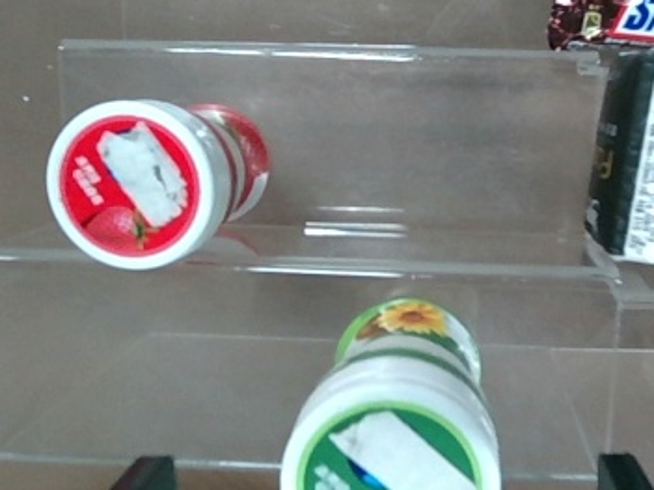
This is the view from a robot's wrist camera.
### Please report the distance between the fingertips and the green gum. [cm] Digits only.
2.0

